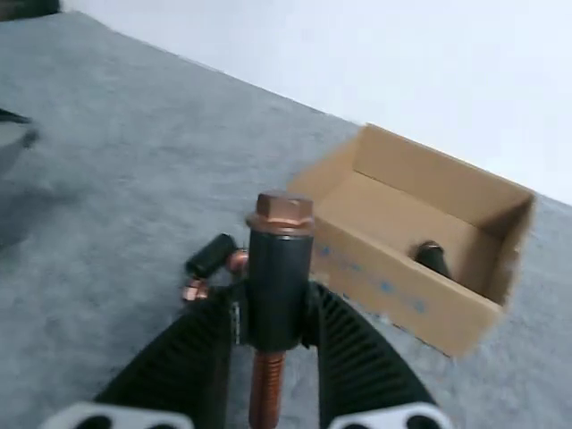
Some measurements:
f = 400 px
Operator: Estimate depth: the spot at [220, 284]. Use a full sentence.
Robot: The depth at the spot at [220, 284] is 26.2 centimeters.
Operator: Say the depth of the spot at [550, 39]. Use a full sentence.
Robot: From the viewpoint of this photo, the spot at [550, 39] is 35.6 centimeters away.
Operator: Judging from the image, how far is the spot at [462, 242] from the spot at [45, 274]? Use a full sentence.
Robot: A string stretched from the spot at [462, 242] to the spot at [45, 274] would measure 30.3 centimeters.
Operator: Which sits in front relative to the camera, the spot at [462, 242] or the spot at [148, 251]? Use a full sentence.
Robot: Of the two, the spot at [462, 242] and the spot at [148, 251], the one nearest the camera is the spot at [148, 251].
Operator: The spot at [257, 384] is how far from the camera? Use a full sentence.
Robot: The z-distance from the camera to the spot at [257, 384] is 12.4 centimeters.
Operator: Is the spot at [273, 311] at a shallower depth than the spot at [45, 274]? (Y/N)
Robot: Y
